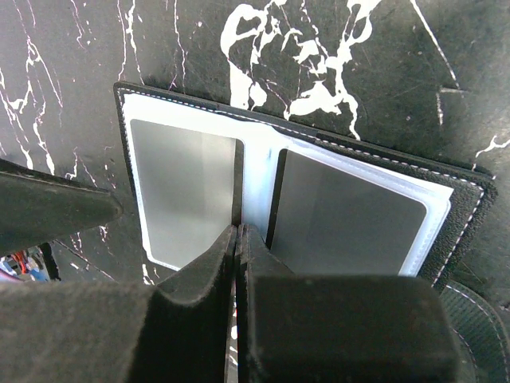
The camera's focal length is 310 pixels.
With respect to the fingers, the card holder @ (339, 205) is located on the right.
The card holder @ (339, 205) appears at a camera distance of 11.6cm.
